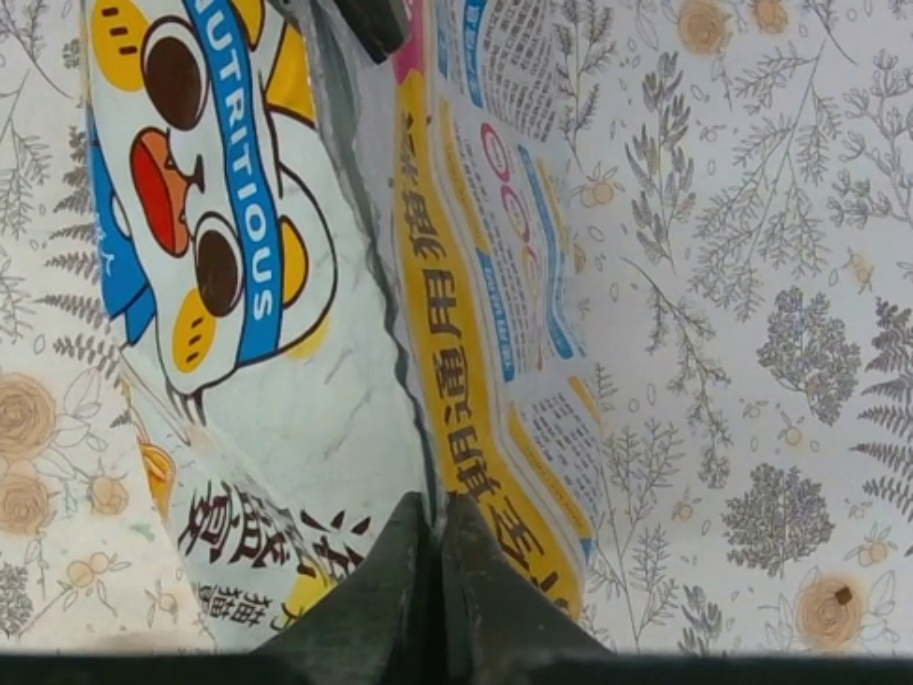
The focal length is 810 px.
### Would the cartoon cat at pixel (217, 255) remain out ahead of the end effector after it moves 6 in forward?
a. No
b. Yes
a. No

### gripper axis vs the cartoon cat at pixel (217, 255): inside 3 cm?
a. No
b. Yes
a. No

